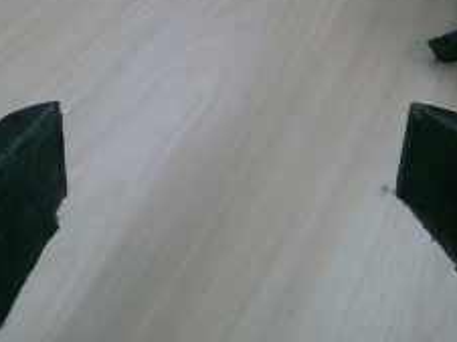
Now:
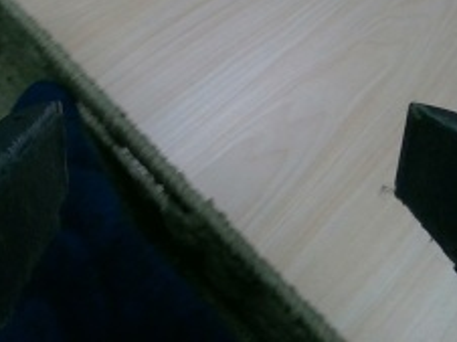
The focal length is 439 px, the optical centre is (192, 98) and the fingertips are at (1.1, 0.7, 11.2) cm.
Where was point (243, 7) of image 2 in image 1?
[22, 50]
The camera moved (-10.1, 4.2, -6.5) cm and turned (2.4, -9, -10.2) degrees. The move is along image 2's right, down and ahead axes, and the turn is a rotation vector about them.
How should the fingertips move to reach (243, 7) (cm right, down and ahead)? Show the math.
Match in image 1: (22, 50)
Lens distortion: small
Without the rotation = (22, 50) rotated by (-2.4, 9, 10.2) degrees = (106, 48)
Disparity in x = 106 - 243 = -137 px
Pixels from centre = 106 - 192 = -86 px
Depth = (focal length · move right - pixels from centre · move ahead) / disparity = (439 · (-10.1) - (-86) · (-6.5)) / (-137) = (-4433.9 - 559) / (-137) = -4992.9 / (-137) = 36.4 cm
Right of the camera = (x - centre x) · depth / focal length = (243 - 192) · 36.4 / 439 = 4.2 cm
Down from the camera = (y - centre y) · depth / focal length = (7 - 98) · 36.4 / 439 = -7.5 cm
From the fingertips = (right, down, depth) - fingertips = (4.2, -7.5, 36.4) - (1.1, 0.7, 11.2) = (3.1, -8.2, 25.2) cm
Would the fingertips close on that exact spot? no
